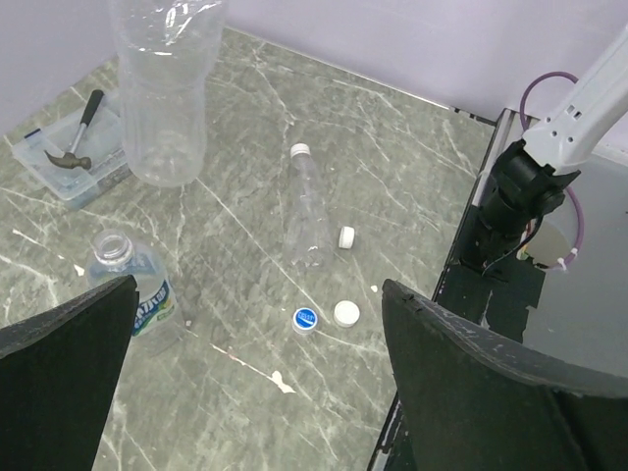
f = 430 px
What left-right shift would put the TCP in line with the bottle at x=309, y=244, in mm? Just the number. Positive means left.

-51

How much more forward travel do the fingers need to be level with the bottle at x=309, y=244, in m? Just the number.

0.288

